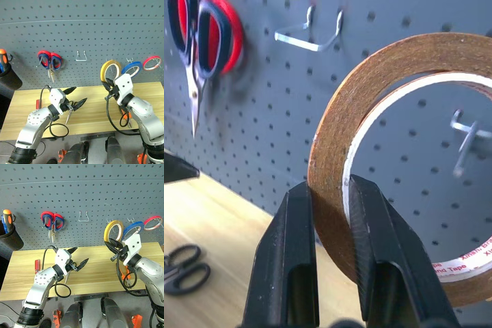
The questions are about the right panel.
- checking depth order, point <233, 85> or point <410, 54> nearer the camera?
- Closer: point <410, 54>
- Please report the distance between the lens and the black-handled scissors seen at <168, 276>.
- The camera is 303 millimetres from the black-handled scissors seen at <168, 276>.
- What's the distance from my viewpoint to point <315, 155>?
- I'd say 99 millimetres.
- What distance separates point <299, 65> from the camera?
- Around 239 millimetres.
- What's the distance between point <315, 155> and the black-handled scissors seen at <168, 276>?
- They're about 308 millimetres apart.
